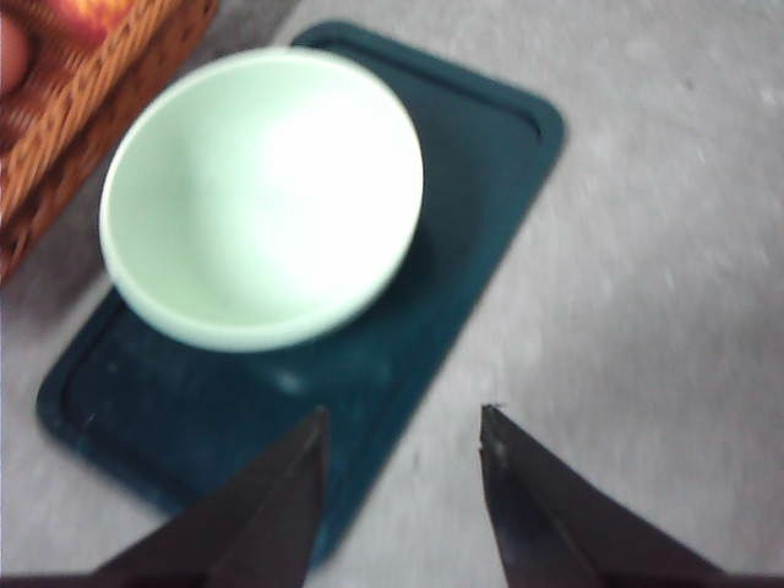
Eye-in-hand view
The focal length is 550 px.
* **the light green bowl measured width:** 12.9 cm
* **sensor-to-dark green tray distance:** 25.8 cm
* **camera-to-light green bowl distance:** 27.8 cm
